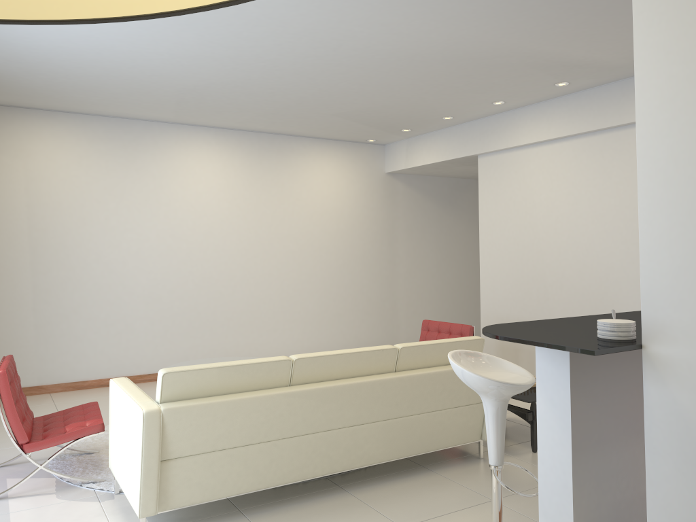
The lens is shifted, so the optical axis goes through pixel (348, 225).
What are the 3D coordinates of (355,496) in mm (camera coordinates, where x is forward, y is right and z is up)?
(3828, 45, -1724)

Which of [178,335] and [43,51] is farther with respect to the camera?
[178,335]

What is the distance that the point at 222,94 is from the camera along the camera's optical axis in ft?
20.4

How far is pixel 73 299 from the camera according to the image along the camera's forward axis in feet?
22.6

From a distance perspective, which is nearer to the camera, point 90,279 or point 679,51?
point 679,51

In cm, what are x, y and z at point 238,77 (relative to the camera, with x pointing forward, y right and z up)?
(562, -103, 139)

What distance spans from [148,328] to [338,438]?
4.24 meters

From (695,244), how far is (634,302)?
13.4 ft

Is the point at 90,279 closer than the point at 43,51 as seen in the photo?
No

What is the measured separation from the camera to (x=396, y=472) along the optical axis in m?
4.25

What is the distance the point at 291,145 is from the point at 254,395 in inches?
212

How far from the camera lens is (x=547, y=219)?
6644 millimetres

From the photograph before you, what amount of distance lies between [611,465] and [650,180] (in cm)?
139

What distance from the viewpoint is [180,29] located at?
4.42 m

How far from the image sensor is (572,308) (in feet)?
20.8

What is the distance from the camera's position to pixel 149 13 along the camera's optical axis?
0.38 metres

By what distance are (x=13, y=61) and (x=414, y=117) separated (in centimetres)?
431

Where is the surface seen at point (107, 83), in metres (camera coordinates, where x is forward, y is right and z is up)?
(5.82, -2.33, 1.37)

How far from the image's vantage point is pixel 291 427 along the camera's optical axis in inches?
142

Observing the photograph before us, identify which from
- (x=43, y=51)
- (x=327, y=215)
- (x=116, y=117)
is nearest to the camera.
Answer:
(x=43, y=51)

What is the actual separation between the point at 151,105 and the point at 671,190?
5.75m

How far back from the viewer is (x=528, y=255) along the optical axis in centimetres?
687

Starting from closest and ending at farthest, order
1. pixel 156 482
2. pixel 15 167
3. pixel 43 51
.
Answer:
pixel 156 482
pixel 43 51
pixel 15 167
